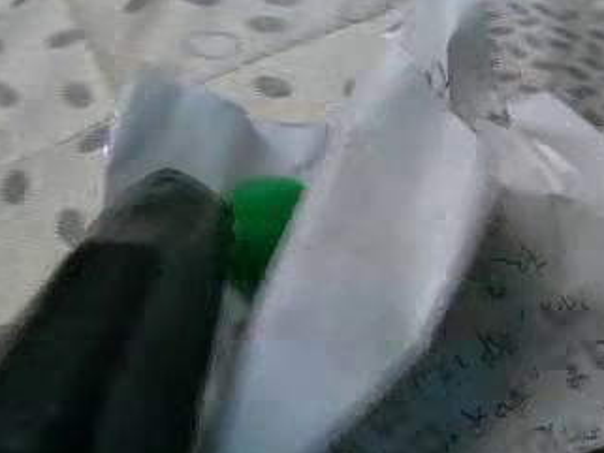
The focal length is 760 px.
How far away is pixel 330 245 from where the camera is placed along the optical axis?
0.266 ft

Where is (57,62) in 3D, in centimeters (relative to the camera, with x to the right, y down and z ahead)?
(-5.4, -3.6, 17.4)

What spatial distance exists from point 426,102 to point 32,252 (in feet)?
0.287

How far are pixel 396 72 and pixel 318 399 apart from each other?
4.2 cm

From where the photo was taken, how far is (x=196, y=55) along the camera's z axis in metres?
0.169

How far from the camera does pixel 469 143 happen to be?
8.4 cm

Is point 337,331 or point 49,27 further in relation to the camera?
point 49,27

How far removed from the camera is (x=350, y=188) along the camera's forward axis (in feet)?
0.279

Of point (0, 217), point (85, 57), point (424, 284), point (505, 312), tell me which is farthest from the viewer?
point (85, 57)

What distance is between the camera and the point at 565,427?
0.108m

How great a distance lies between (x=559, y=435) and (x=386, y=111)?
54mm

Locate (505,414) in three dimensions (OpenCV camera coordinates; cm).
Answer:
(2.9, 2.7, 10.9)

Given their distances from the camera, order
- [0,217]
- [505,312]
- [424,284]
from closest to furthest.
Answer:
[424,284] < [505,312] < [0,217]

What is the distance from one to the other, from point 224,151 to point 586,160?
0.053m

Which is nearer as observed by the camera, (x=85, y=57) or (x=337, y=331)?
(x=337, y=331)

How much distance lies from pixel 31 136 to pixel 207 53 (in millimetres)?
40

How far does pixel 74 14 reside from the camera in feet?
0.597

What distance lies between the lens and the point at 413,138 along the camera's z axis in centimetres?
8.8

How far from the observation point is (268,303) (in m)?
0.080

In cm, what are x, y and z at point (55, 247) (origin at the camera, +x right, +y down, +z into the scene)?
(-4.5, 0.4, 14.7)

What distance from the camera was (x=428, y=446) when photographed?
0.363ft

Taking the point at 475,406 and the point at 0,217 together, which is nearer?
the point at 475,406

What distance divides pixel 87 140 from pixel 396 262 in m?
0.099
